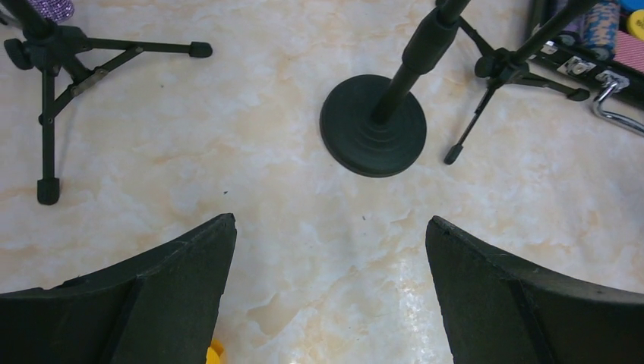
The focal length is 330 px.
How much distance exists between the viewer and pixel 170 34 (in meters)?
0.33

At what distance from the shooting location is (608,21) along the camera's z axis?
14.84 inches

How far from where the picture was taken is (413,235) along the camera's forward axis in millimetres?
313

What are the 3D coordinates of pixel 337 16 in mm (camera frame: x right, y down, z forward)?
(12, -190, 373)

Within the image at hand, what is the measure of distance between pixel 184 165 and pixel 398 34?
276 millimetres

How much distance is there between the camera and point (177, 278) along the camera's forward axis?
95 mm

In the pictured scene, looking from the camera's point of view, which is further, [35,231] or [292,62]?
[292,62]

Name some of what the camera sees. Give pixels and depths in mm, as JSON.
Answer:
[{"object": "small tripod", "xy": [53, 61], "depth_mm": 243}, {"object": "round-base stand", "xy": [374, 125], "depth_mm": 316}]

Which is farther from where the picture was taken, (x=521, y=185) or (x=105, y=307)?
(x=521, y=185)

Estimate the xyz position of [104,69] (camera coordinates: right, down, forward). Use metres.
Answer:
(-0.197, -0.100, 0.286)

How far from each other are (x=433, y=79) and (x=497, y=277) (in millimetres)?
327

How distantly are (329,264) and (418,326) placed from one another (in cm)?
9.7

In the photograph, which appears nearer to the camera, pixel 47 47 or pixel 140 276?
pixel 140 276

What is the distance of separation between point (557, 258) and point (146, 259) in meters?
0.38

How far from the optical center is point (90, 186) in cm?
27.7

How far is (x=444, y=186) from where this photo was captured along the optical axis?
1.092 ft

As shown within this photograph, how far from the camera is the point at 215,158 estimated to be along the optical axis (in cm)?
30.2

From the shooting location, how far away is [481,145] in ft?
1.17
